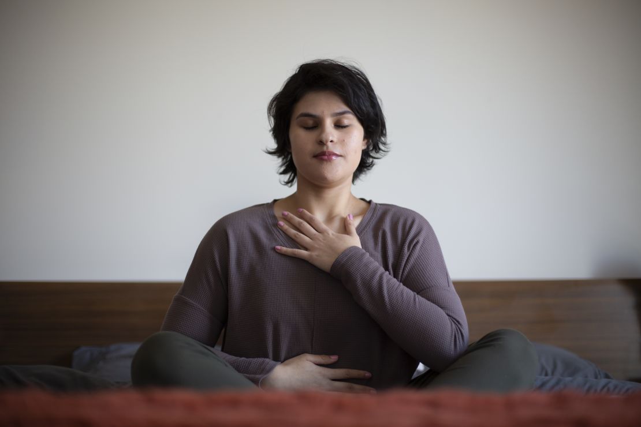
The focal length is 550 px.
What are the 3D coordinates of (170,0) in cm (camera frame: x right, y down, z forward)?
(-65, -92, 238)

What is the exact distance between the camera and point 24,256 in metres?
2.25

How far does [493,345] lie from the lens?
1.08 meters

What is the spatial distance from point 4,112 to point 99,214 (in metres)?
0.57

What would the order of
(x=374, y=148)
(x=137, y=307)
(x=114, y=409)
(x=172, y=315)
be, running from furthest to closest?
(x=137, y=307) → (x=374, y=148) → (x=172, y=315) → (x=114, y=409)

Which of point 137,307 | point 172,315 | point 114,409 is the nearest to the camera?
point 114,409

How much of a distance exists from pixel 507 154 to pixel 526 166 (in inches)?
3.9

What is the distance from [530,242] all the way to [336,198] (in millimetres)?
1351

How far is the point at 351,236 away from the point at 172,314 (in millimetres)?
448

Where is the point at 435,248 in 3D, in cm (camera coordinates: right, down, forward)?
(28, 9, 136)

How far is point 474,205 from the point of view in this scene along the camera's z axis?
2.44 m

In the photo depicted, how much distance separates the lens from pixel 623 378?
2.30 metres

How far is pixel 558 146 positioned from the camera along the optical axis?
8.11 ft

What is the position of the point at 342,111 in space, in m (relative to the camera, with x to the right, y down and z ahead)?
(0.05, -0.26, 1.39)

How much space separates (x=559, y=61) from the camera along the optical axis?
8.18 feet

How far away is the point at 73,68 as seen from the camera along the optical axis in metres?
2.31

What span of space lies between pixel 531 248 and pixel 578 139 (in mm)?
541

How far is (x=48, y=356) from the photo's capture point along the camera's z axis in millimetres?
2152

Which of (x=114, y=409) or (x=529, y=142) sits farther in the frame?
(x=529, y=142)

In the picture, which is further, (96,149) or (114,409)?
(96,149)

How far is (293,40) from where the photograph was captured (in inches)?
95.3

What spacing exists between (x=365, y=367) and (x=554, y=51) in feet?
6.30

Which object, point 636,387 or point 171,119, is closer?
point 636,387
